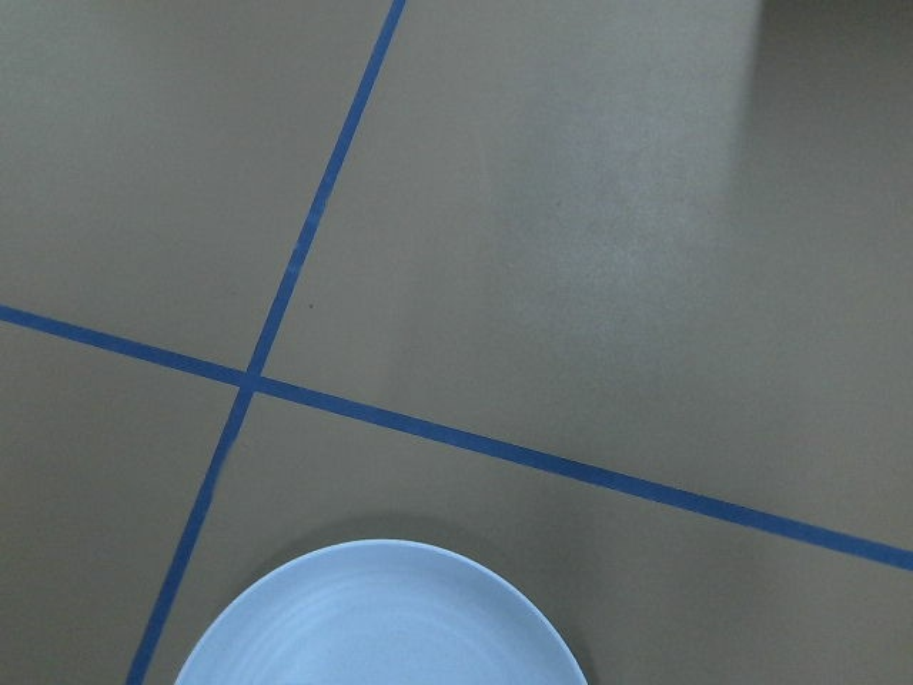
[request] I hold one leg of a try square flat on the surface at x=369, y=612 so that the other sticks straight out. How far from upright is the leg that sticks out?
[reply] Approximately 13°.
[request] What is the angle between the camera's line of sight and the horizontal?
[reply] Approximately 73°.
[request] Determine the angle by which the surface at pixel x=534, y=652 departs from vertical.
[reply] Approximately 52°.
